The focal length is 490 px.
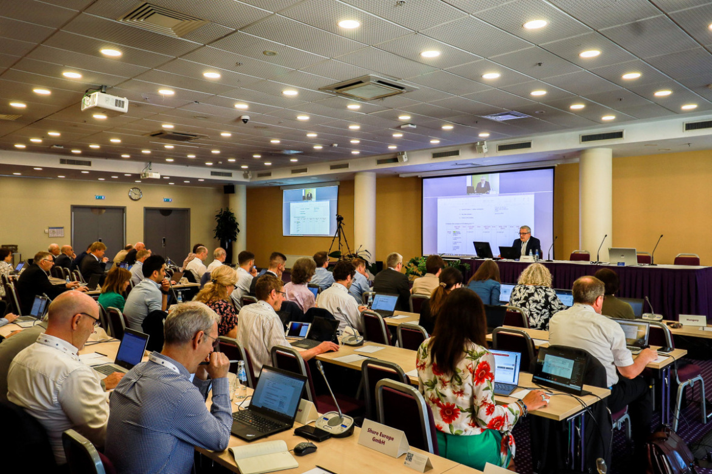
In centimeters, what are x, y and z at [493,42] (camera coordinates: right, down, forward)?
(136, -193, 489)

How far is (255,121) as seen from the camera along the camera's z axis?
28.0 ft

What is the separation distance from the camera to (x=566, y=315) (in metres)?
3.55

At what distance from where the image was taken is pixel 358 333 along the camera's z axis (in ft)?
16.0

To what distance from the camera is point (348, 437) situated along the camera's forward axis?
2348 millimetres

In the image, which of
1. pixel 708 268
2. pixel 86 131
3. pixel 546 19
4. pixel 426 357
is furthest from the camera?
pixel 86 131

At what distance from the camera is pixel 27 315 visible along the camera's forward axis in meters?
6.86

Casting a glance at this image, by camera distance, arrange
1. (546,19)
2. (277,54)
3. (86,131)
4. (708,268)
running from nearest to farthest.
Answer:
(546,19)
(277,54)
(708,268)
(86,131)

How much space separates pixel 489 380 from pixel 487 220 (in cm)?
1012

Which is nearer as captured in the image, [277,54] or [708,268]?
[277,54]

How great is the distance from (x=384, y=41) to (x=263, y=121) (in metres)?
4.11

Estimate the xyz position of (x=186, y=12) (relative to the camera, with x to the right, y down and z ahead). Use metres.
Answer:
(-1.46, -1.93, 4.25)

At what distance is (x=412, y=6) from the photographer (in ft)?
13.5

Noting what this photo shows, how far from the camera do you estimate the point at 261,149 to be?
1166 cm

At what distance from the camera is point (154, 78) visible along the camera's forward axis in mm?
6086

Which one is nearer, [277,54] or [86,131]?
[277,54]

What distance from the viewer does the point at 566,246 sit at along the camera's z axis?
11.3 m

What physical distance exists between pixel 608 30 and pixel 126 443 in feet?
16.5

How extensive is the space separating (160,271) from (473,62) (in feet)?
13.6

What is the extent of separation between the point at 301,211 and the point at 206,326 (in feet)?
50.5

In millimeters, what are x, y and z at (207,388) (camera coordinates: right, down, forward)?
(-747, 762, 2494)

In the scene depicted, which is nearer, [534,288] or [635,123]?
[534,288]

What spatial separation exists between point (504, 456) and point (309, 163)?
492 inches
